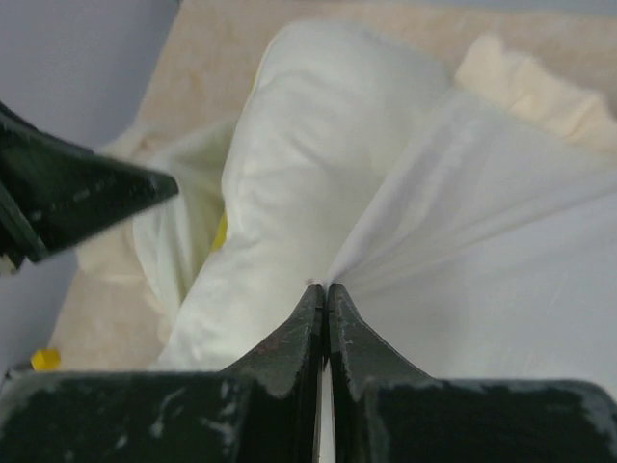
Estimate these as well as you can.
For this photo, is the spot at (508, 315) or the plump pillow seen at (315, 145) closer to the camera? The plump pillow seen at (315, 145)
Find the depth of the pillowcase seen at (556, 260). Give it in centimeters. Around 33.2 cm
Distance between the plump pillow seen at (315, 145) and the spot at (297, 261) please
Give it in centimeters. Around 7.7 cm
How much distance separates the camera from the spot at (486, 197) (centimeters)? Around 33.6 cm
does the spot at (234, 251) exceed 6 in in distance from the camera Yes
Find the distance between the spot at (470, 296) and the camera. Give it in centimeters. Around 32.8 cm
